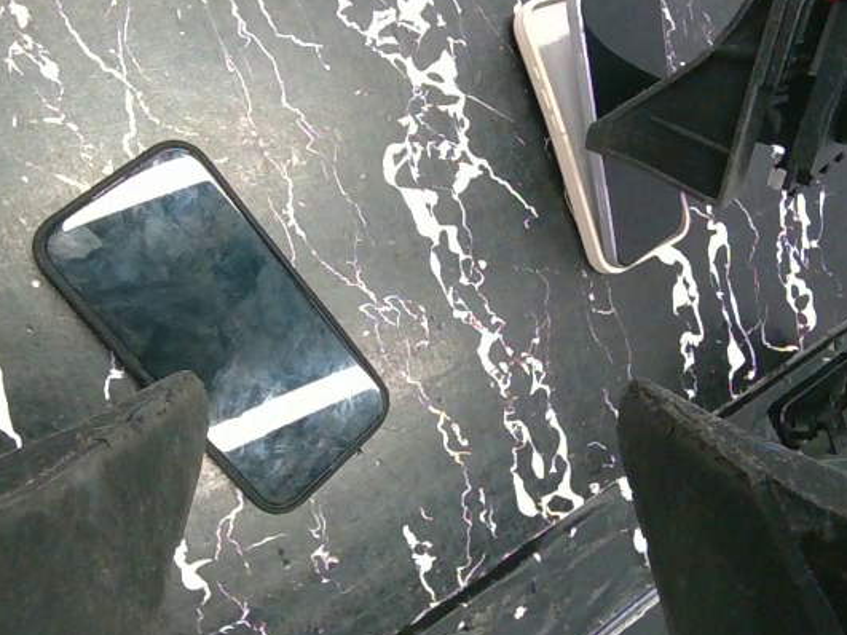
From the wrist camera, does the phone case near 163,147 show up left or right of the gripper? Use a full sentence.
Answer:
To grasp the phone case near 163,147, the jaws have to slide left.
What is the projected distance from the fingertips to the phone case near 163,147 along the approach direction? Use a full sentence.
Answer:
The fingertips would come level with the phone case near 163,147 after a forward move of 0.138 m.
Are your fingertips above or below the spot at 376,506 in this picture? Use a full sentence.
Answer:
The fingertips appear above the spot at 376,506 in the picture.
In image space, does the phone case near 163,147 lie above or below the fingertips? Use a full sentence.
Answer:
In the photo, the phone case near 163,147 is above the fingertips.
